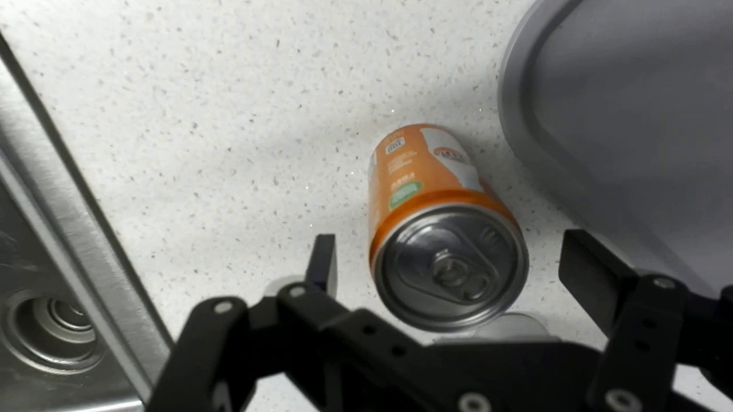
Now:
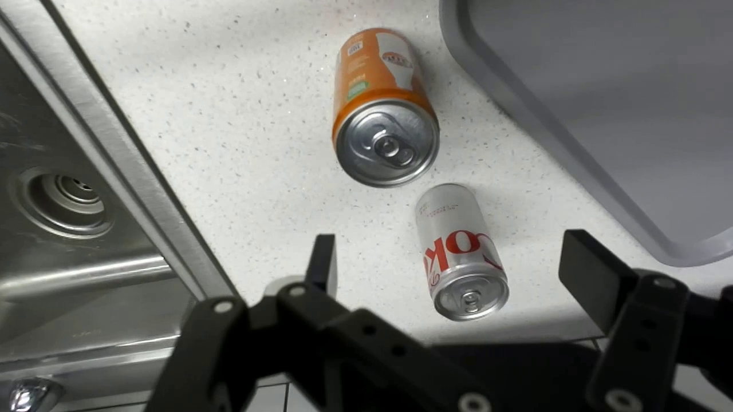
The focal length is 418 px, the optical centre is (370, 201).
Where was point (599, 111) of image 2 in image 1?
[704, 220]
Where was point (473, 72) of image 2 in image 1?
[542, 173]
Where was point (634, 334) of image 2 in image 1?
on the gripper
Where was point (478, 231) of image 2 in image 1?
hidden
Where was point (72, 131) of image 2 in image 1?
[50, 251]
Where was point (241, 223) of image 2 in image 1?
hidden
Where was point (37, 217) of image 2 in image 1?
[19, 348]
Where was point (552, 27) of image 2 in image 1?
[636, 118]
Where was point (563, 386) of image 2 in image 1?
on the gripper
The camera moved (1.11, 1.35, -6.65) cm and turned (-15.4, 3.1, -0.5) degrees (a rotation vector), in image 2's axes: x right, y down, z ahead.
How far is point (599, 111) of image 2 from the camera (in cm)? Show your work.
Match in image 1: (704, 220)
Lens distortion: small
Corrected for the turn = (704, 220) rotated by (15.4, -3.1, 0.5) degrees = (676, 110)
Shift in x = 676 - 599 = 77 px
Pixels from centre = 676 - 370 = 306 px
Depth = (focal length * move right - pixels from centre * move ahead) / shift = (418 * 1.11 - 306 * (-6.65)) / 77 = (463.98 - (-2034.9)) / 77 = 2498.88 / 77 = 32.5 cm
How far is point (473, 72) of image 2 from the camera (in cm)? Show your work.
Match in image 1: (542, 173)
Lens distortion: small
Corrected for the turn = (542, 173) rotated by (15.4, -3.1, 0.5) degrees = (525, 59)
Shift in x = 525 - 473 = 52 px
Pixels from centre = 525 - 370 = 155 px
Depth = (focal length * move right - pixels from centre * move ahead) / shift = (418 * 1.11 - 155 * (-6.65)) / 52 = (463.98 - (-1030.75)) / 52 = 1494.73 / 52 = 28.7 cm
